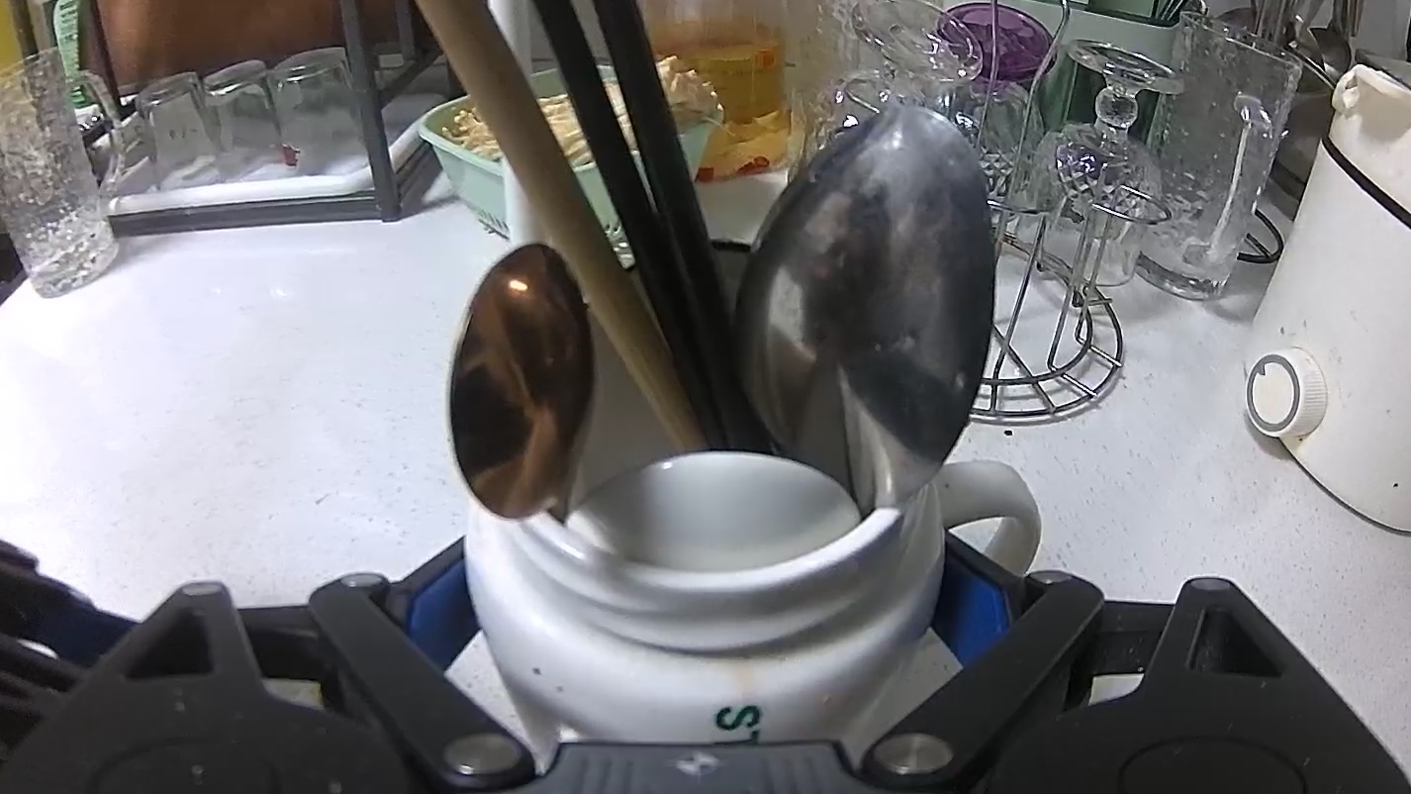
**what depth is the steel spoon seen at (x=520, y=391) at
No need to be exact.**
0.07 m.

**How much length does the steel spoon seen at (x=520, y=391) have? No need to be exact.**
0.03 m.

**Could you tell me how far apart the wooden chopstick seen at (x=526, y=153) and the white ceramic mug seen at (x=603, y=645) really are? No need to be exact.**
0.06 m.

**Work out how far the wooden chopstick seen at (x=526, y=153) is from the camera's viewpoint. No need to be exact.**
0.07 m.

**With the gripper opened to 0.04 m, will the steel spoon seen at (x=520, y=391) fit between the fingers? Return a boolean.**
True

